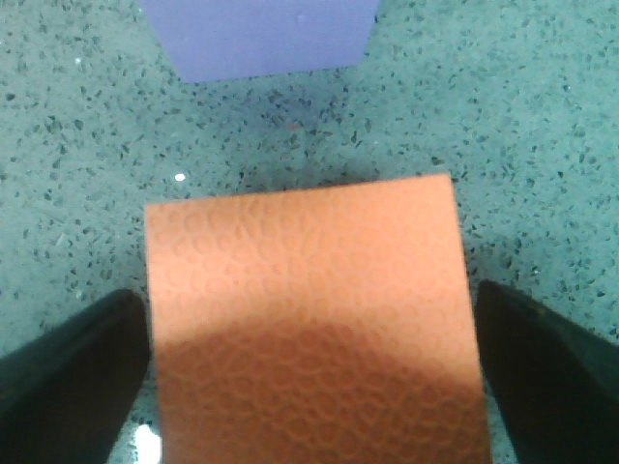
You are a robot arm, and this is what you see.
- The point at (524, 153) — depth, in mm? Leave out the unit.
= 158
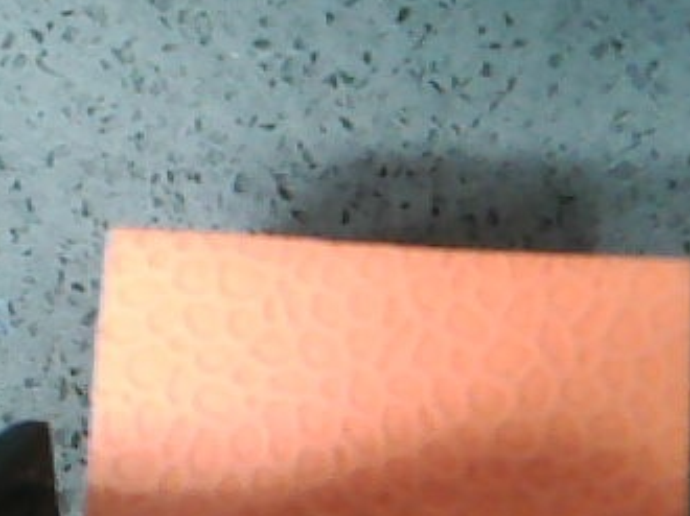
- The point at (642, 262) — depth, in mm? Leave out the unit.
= 101
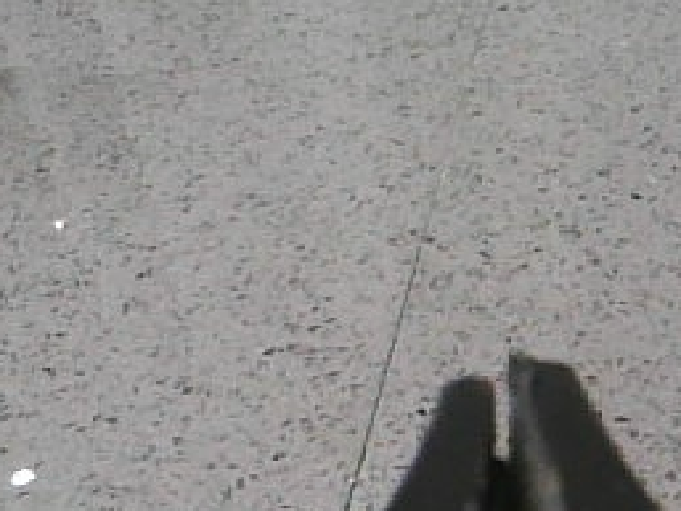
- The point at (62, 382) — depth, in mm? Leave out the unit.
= 352
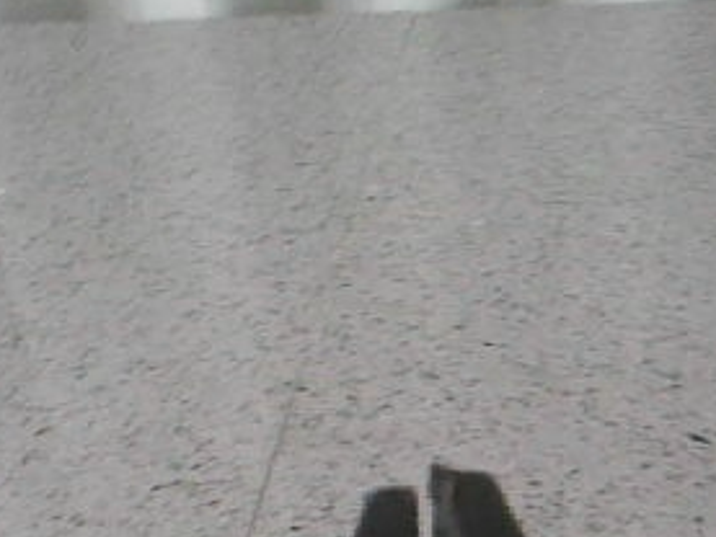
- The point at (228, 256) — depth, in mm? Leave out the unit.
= 480
